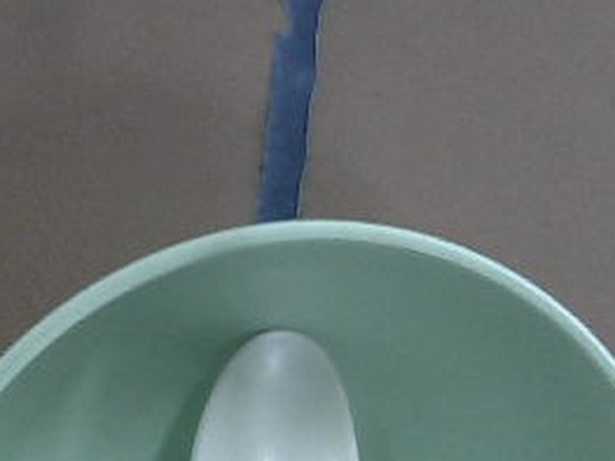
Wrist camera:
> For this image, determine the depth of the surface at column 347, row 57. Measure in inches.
9.0
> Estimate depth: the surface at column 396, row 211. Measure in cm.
23.0
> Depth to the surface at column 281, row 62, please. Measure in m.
0.223
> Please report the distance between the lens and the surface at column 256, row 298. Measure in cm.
18.8
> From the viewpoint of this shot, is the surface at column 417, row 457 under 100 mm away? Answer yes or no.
no
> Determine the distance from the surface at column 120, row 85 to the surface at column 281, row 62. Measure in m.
0.033
